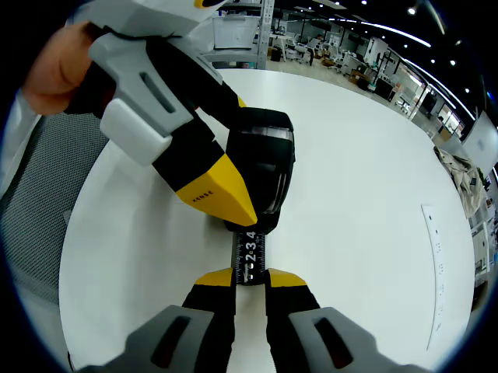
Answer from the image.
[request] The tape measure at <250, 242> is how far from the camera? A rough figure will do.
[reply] approximately 5 inches
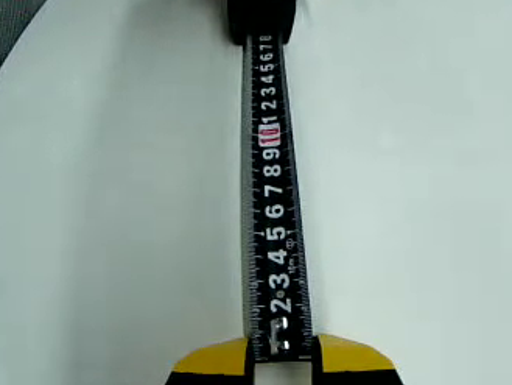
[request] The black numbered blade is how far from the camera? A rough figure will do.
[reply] approximately 5 inches
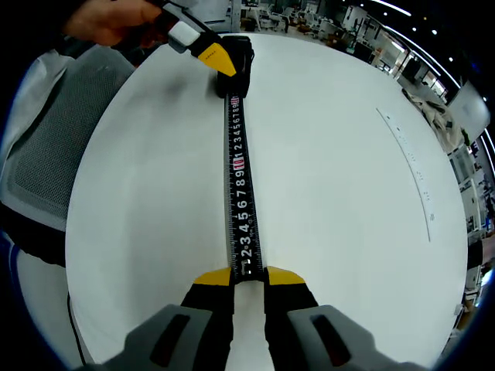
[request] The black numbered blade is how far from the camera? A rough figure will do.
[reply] approximately 4 inches
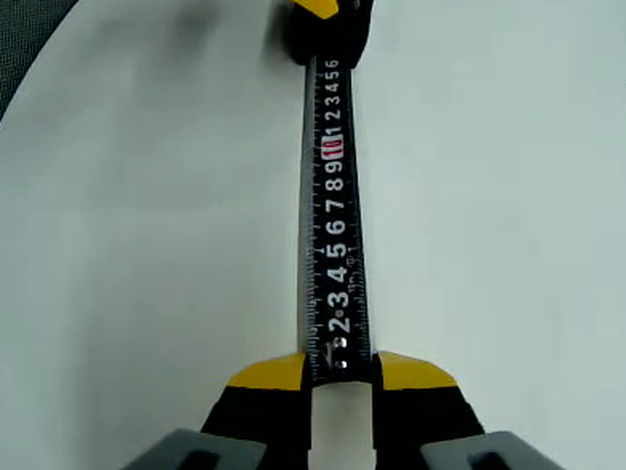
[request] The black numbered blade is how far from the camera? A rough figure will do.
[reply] approximately 5 inches
